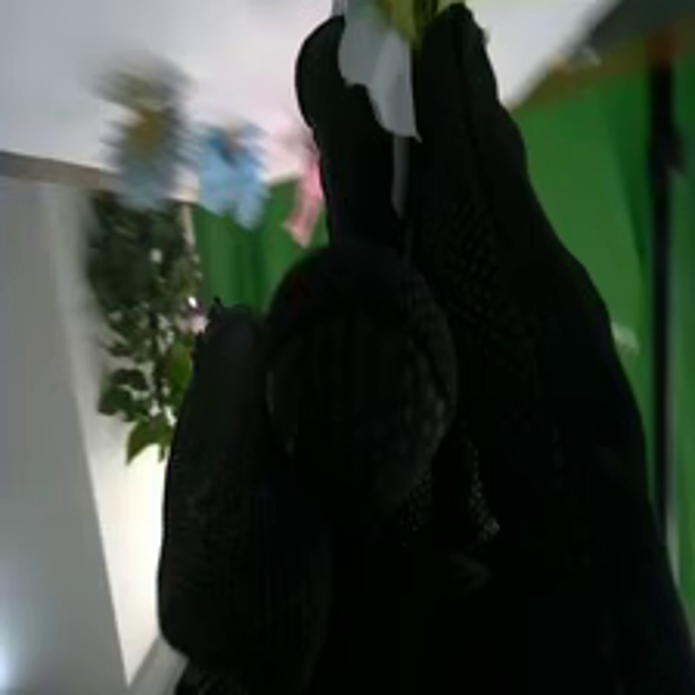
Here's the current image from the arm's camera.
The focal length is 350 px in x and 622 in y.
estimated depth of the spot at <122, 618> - 241 cm
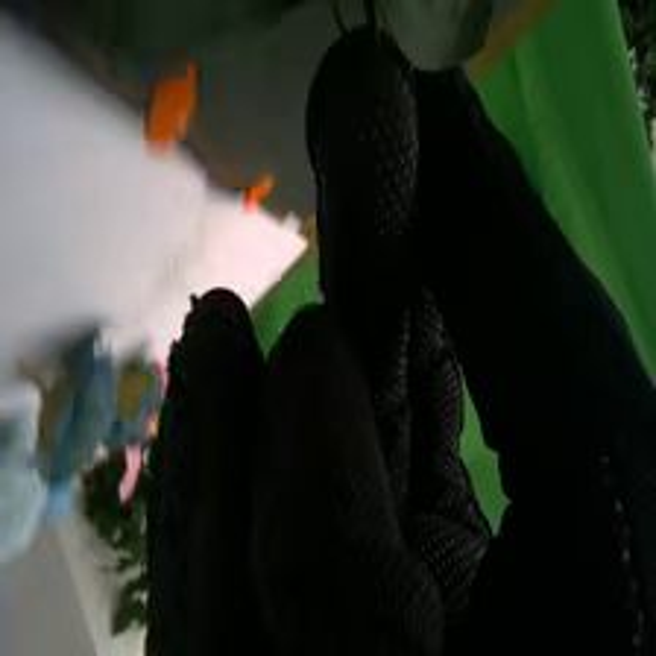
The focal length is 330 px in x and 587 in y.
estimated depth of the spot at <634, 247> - 112 cm
